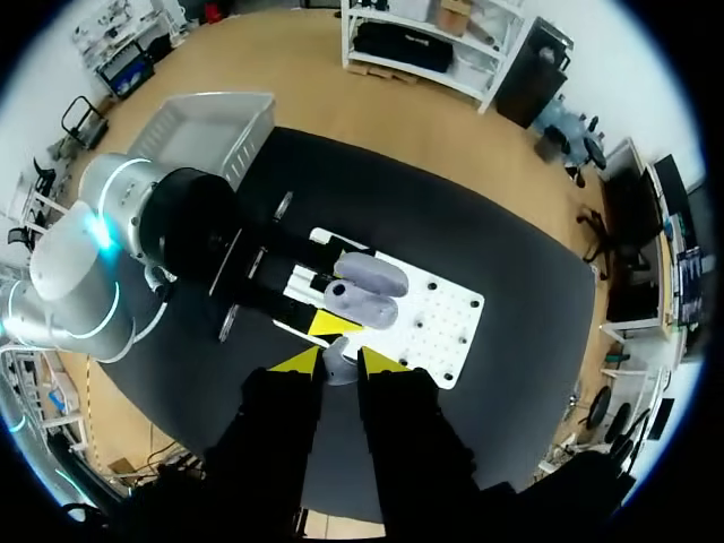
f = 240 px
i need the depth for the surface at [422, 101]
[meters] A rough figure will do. Around 1.37 meters.
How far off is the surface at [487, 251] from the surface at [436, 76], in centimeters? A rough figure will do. Around 167 centimeters.
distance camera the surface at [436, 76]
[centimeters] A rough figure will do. About 126 centimeters.
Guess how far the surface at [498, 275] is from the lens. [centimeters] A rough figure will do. The surface at [498, 275] sits about 36 centimeters away.
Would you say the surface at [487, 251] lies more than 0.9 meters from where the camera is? No.
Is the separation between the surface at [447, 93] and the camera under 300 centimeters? Yes.
